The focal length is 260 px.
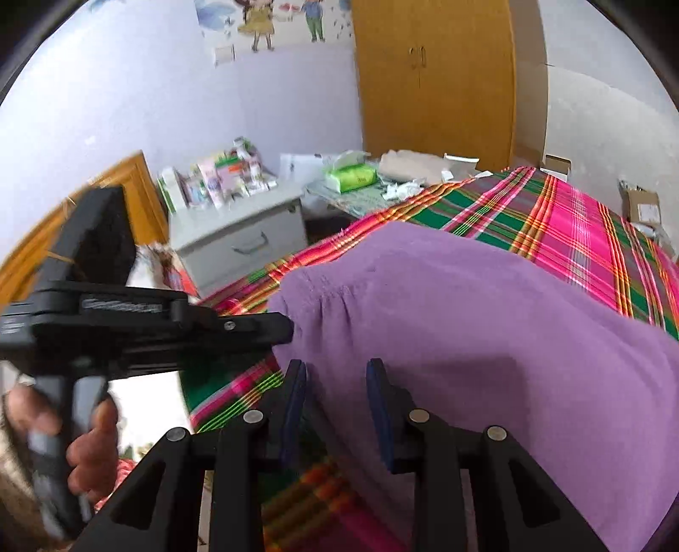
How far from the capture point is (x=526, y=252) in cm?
21.4

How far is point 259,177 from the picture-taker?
77.7cm

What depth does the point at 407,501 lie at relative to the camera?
0.285ft

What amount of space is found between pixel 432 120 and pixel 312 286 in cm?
105.4

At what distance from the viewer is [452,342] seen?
140 mm

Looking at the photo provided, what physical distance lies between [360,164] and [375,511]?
77.0cm

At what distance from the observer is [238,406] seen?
139mm

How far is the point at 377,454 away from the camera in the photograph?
0.105m

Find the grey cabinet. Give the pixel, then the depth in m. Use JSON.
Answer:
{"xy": [242, 233], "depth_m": 0.677}

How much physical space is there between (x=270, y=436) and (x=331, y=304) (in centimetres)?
9.9

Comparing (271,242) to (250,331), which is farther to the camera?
(271,242)

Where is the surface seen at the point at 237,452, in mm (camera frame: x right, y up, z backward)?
(-28, -43, -60)

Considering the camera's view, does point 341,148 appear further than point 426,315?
Yes

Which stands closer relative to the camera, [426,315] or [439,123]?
[426,315]

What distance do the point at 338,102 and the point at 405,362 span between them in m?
1.350

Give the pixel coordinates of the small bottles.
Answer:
[221,179]

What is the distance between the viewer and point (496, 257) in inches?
6.70

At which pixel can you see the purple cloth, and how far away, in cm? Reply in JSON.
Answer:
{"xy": [488, 340], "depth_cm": 13.6}

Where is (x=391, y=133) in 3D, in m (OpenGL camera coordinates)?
(0.259, 0.790, -1.052)

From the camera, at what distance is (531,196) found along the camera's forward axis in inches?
12.66
